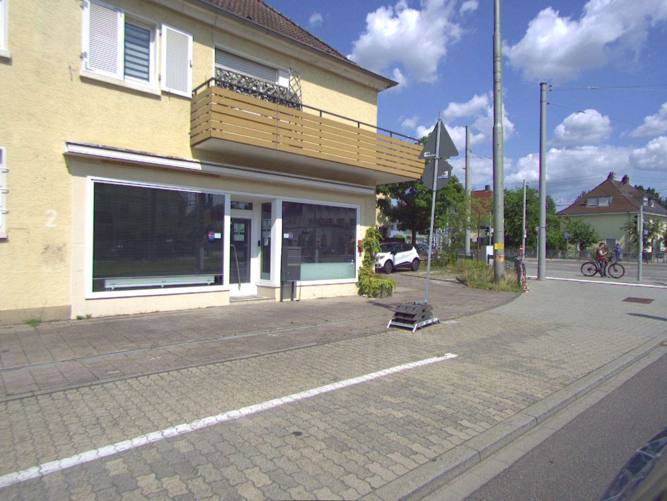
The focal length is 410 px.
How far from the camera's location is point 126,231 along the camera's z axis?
26.5ft

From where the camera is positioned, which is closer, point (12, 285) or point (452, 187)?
point (12, 285)

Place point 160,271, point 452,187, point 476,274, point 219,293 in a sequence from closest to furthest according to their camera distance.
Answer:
point 160,271 → point 219,293 → point 476,274 → point 452,187

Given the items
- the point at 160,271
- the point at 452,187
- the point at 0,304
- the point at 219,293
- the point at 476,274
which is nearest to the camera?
the point at 0,304

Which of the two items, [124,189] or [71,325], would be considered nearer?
[71,325]

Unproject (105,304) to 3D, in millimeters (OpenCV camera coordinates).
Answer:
(-4359, 988, 7756)

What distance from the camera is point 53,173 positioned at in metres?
7.16

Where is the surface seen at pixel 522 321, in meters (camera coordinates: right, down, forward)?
(3.81, 1.38, 8.50)

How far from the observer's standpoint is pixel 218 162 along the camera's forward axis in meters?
9.30

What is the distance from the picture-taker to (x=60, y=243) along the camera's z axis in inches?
285

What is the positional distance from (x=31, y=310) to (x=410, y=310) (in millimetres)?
6587

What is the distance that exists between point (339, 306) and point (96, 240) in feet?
17.5

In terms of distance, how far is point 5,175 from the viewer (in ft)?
22.0

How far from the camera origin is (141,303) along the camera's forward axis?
8.20m

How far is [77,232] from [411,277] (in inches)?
563

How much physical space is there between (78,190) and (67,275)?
1510 mm

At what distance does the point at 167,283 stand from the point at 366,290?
5.57m

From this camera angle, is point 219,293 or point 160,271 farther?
point 219,293

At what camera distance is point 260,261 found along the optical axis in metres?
10.8

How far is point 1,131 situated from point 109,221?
2159 millimetres

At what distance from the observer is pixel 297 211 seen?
1091 cm

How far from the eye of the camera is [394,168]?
11834 millimetres

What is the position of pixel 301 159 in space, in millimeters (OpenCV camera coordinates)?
(-812, -2168, 10233)
